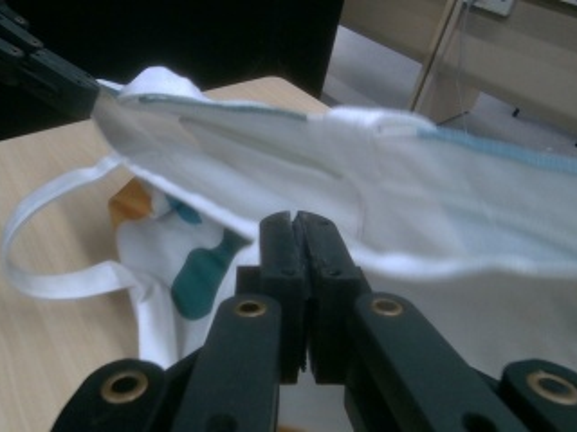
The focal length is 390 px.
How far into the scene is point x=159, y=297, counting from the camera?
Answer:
28.1 cm
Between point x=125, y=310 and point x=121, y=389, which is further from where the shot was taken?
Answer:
point x=125, y=310
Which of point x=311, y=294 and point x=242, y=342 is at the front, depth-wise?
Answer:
point x=242, y=342
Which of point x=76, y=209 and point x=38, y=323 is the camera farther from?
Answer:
point x=76, y=209
